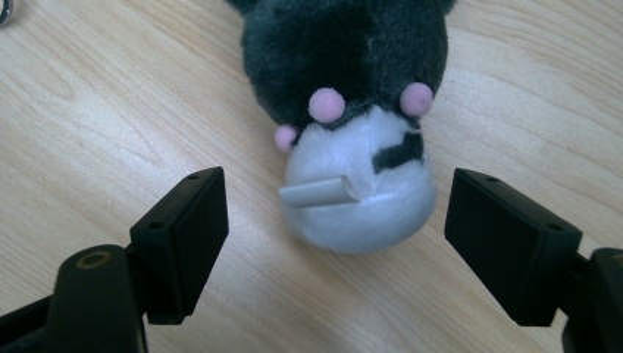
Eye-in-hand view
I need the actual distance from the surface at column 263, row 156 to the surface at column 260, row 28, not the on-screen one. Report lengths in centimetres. 5.7 centimeters
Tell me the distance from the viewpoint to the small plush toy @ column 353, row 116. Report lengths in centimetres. 9.5 centimeters
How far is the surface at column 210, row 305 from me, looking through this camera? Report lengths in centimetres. 14.8 centimeters
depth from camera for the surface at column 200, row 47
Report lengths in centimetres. 14.1 centimeters
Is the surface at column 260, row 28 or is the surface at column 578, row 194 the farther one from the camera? the surface at column 578, row 194
